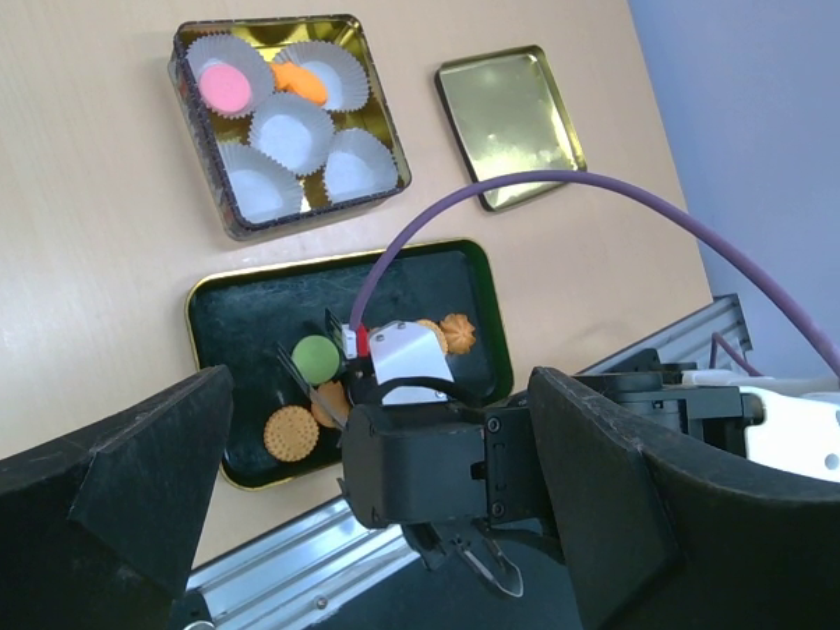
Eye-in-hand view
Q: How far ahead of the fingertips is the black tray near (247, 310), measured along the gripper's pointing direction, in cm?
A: about 22.4 cm
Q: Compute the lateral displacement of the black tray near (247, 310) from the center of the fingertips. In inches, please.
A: 5.0 in left
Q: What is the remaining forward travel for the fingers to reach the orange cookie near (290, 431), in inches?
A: about 5.5 in
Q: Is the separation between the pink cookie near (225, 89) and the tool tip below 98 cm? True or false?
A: true
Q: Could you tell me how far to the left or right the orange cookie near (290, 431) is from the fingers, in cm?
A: 8.9 cm left
